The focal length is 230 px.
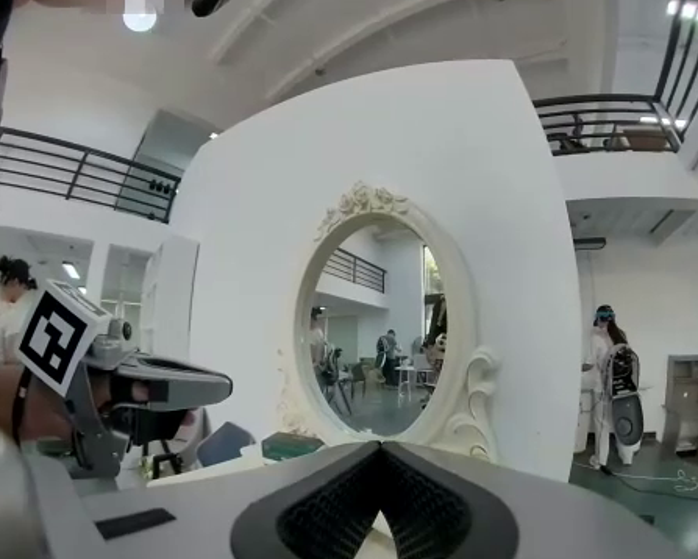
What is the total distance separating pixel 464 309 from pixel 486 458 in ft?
0.944

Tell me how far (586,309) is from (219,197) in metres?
3.753

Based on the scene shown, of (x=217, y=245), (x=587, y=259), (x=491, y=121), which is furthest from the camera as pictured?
(x=587, y=259)

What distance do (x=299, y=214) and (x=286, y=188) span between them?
0.199m

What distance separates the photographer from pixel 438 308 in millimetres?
465

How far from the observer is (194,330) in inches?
56.25

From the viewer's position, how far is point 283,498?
5.3 cm

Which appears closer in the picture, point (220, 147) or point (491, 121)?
point (491, 121)

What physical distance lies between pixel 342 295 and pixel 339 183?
14.35 inches

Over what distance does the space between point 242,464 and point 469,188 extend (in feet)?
3.553

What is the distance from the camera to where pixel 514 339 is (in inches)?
14.16

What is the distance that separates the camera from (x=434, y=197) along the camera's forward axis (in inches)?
20.85

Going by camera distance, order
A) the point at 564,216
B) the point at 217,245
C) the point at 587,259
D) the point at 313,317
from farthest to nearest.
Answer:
the point at 587,259
the point at 217,245
the point at 313,317
the point at 564,216

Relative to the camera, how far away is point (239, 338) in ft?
3.231

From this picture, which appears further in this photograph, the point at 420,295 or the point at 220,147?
the point at 220,147

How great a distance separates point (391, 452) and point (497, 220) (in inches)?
19.52

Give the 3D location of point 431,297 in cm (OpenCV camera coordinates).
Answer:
(17.6, 3.6, 48.4)

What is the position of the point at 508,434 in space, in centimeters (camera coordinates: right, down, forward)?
(29.4, 28.4, 31.5)

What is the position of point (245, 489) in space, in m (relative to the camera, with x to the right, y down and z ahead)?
(-0.038, 0.067, 0.058)

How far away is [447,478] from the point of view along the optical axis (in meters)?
0.058

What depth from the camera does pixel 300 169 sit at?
0.940 metres

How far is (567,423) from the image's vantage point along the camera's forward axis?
0.260 meters

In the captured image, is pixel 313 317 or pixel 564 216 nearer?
pixel 564 216
